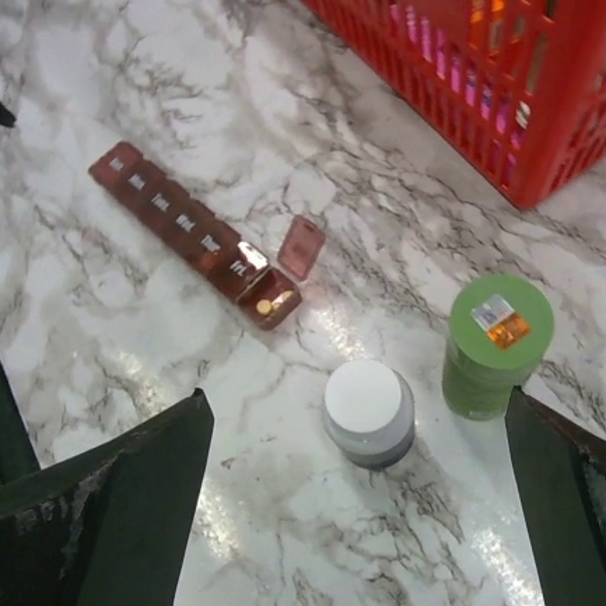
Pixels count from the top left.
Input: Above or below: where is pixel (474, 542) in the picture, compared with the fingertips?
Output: below
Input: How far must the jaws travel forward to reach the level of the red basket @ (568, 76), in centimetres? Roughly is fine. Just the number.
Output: 18
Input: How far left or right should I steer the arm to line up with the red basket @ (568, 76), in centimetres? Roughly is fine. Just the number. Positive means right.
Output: 10
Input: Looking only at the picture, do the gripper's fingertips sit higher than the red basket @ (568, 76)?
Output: no
